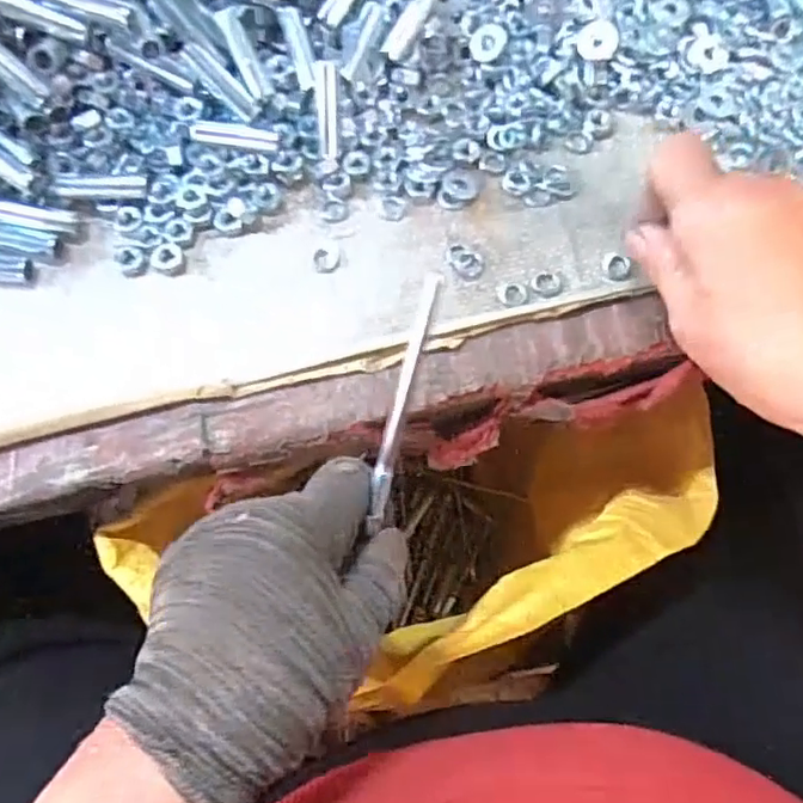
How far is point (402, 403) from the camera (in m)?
0.267
